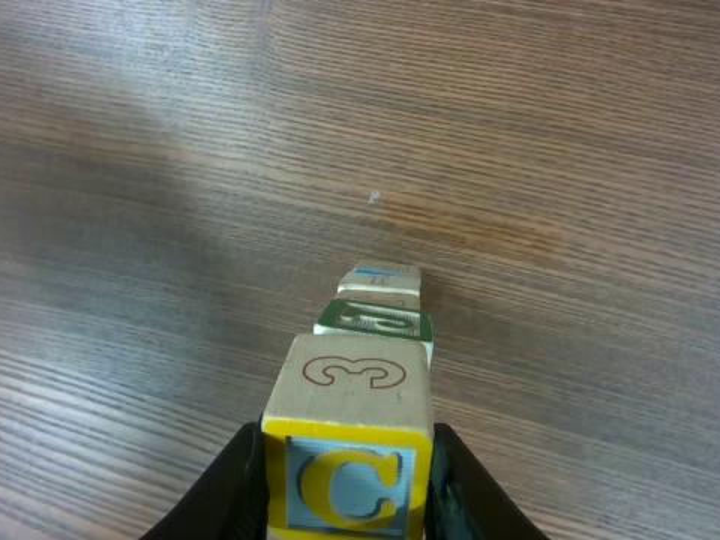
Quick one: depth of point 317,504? Somewhere near 9 centimetres.
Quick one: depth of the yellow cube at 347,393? Somewhere near 9 centimetres.
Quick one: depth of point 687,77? Somewhere near 21 centimetres.
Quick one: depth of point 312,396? Somewhere near 9 centimetres.
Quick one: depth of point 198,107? Somewhere near 24 centimetres.
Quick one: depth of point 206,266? Somewhere near 25 centimetres.
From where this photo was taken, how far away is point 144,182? Approximately 25 centimetres.
